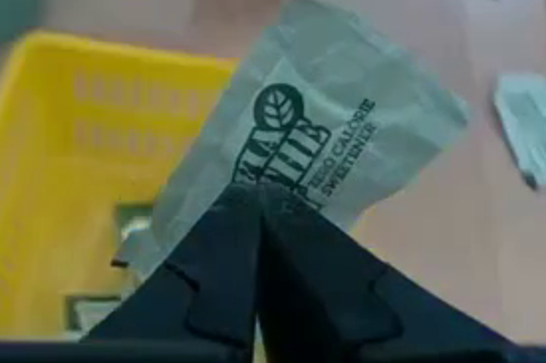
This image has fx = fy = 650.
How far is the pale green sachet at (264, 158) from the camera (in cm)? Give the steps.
True size: about 3.2 cm
Opposite edges: (208, 118), (353, 223)
Size in the image = sqrt((353 - 208)^2 + (223 - 118)^2) = 179 px
Distance from the camera = focal length * true size / size in the image = 650 * 3.2 / 179 = 11.6 cm
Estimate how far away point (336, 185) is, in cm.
11.4
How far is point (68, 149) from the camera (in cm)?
25.6
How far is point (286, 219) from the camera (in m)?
0.090
